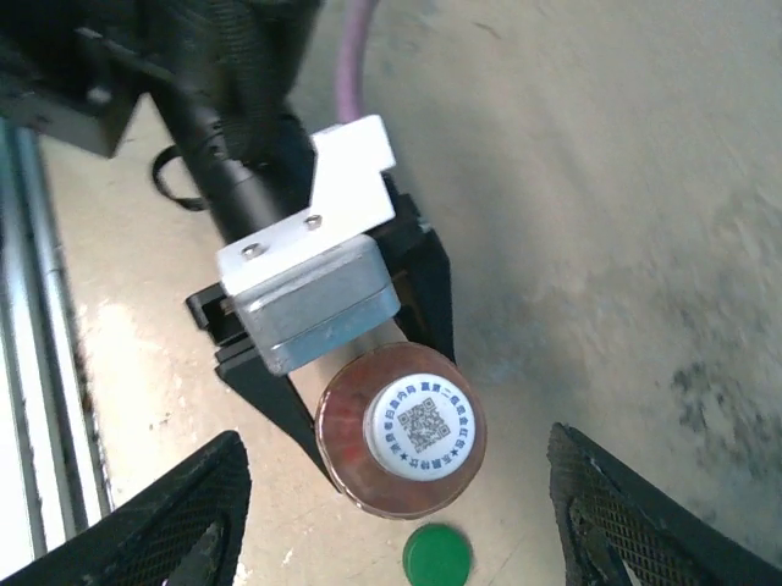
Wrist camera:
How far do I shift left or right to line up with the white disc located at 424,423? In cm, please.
right by 0.7

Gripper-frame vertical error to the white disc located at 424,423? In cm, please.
down by 2.1

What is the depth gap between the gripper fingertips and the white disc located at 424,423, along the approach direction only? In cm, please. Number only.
3.2

